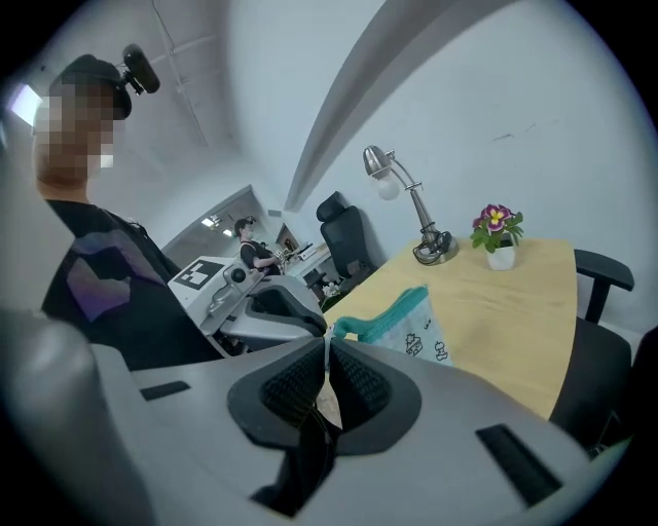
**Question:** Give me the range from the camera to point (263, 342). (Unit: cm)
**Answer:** 12.1 centimeters.

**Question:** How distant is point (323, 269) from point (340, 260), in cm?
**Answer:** 27.4 centimeters.

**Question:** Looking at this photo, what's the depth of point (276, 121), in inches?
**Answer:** 34.9 inches.

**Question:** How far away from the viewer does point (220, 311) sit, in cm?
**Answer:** 14.9 centimeters.

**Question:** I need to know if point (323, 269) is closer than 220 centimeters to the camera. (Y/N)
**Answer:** Y.

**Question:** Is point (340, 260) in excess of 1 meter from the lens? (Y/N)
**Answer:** Y.

